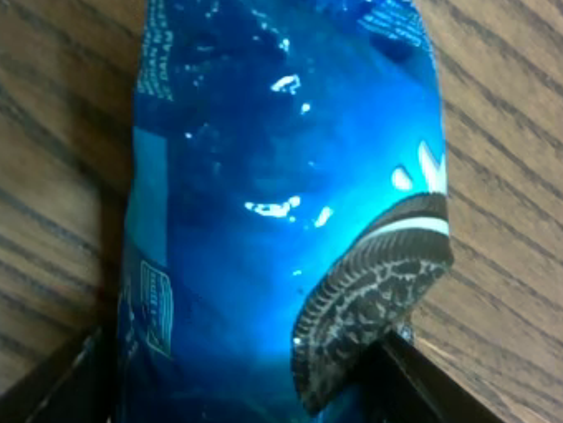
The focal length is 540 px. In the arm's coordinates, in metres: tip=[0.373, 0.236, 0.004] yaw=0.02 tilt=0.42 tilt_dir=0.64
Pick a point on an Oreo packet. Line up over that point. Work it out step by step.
Oreo packet: pixel (287, 247)
Where the gripper would land: (231, 354)
Gap right in the image: about -0.001 m
Gap up in the image: about 0.028 m
Image right, in the arm's axes = (cos(yaw), sin(yaw)) = (cos(0.02), sin(0.02)) = (1.000, 0.020)
Image up, in the arm's axes = (-sin(yaw), cos(yaw)) = (-0.020, 1.000)
Move = gap right * image right + gap up * image up = -0.001 * (1.000, 0.020) + 0.028 * (-0.020, 1.000) = (-0.002, 0.028) m
Goal = tip + move = (0.373, 0.236) + (-0.002, 0.028) = (0.371, 0.264) m
Distance to move = sqrt((-0.002)^2 + 0.028^2) = 0.028 m
Lined up before moving (within 0.02 m)? 0.028 >= 0.02, so no
